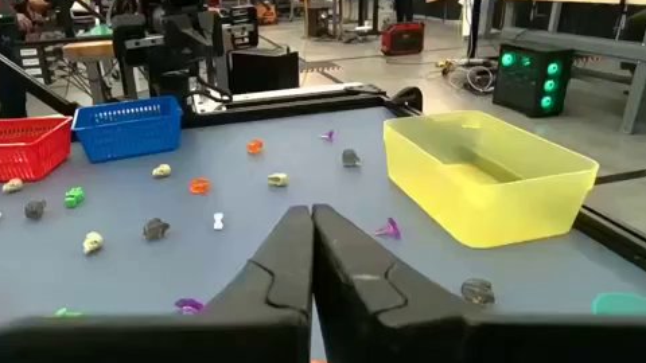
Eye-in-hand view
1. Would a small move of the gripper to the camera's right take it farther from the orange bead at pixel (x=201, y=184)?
yes
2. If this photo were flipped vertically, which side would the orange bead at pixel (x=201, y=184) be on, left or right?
left
